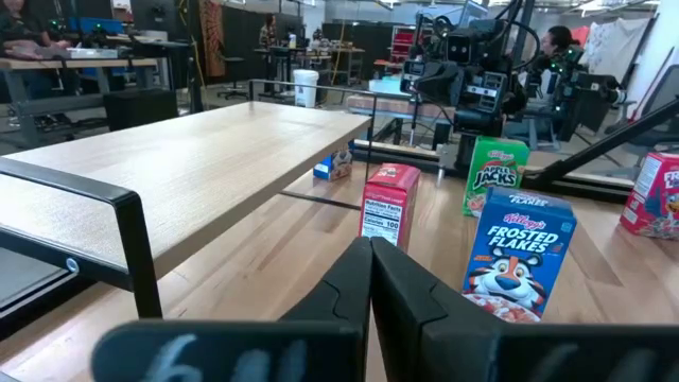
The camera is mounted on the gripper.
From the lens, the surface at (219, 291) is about 35.0 centimetres away.
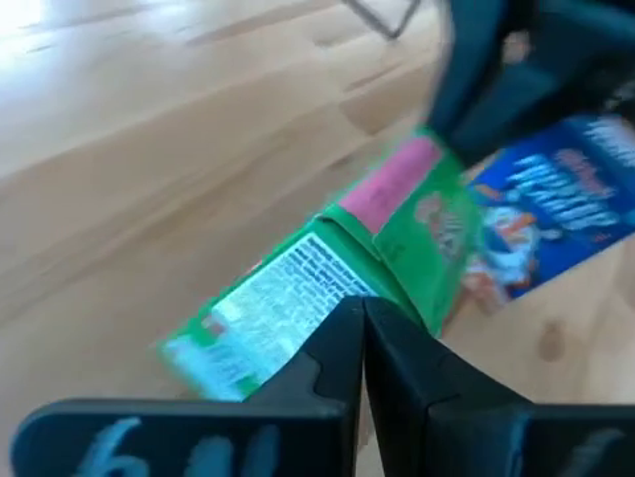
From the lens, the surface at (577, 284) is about 33.6 centimetres away.
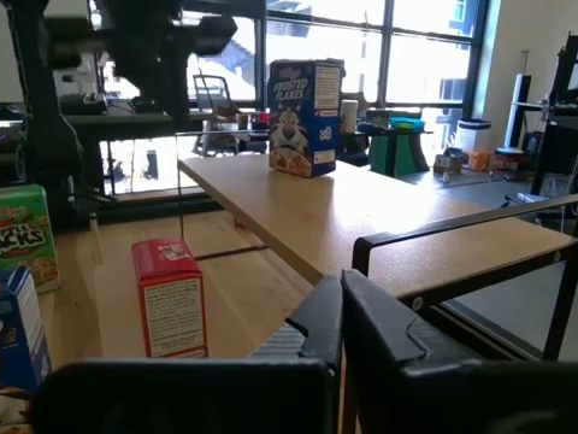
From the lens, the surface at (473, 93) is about 501.6 centimetres away.
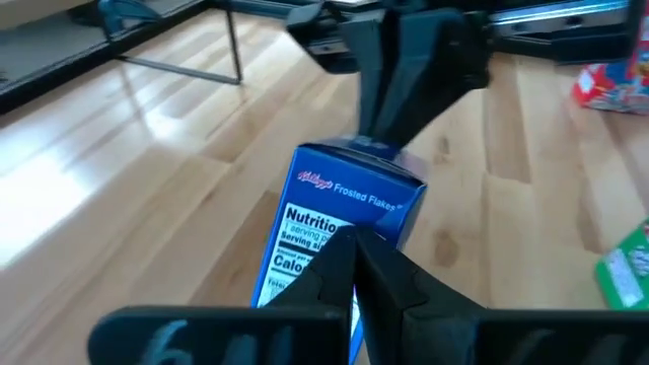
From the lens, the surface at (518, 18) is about 14.5 centimetres away.
